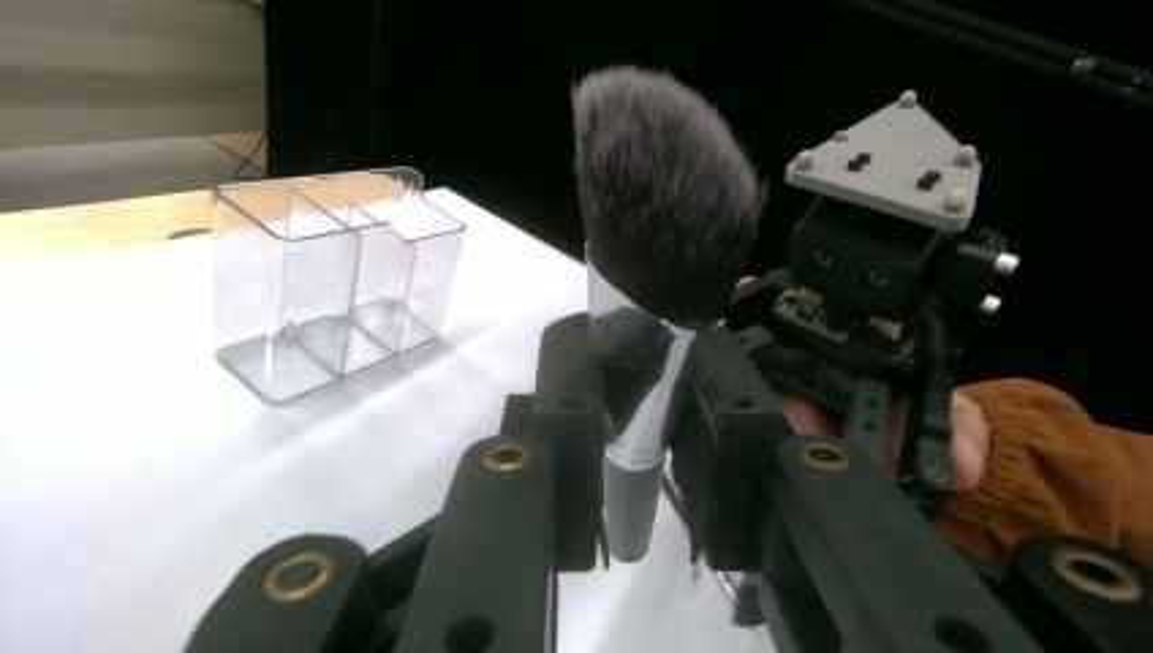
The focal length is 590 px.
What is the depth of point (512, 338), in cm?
43.5
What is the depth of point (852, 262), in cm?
20.0
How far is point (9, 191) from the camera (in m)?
1.354
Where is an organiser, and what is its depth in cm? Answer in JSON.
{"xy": [338, 248], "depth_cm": 28.8}
